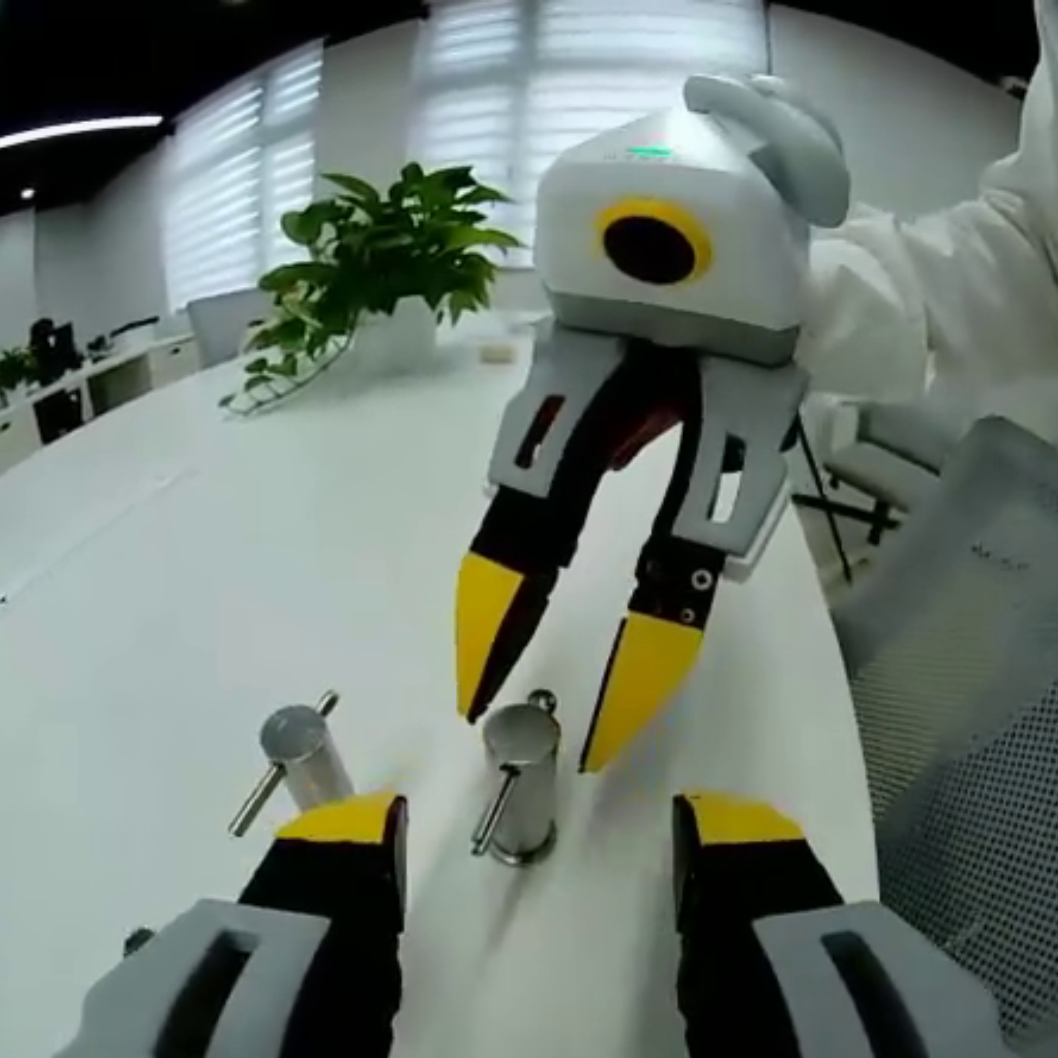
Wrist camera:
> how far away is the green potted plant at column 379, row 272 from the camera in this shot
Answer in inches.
23.6
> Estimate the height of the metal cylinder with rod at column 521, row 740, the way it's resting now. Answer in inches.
2.6
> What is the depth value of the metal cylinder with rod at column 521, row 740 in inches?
4.9
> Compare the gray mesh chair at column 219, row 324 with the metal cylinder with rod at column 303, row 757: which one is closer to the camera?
metal cylinder with rod
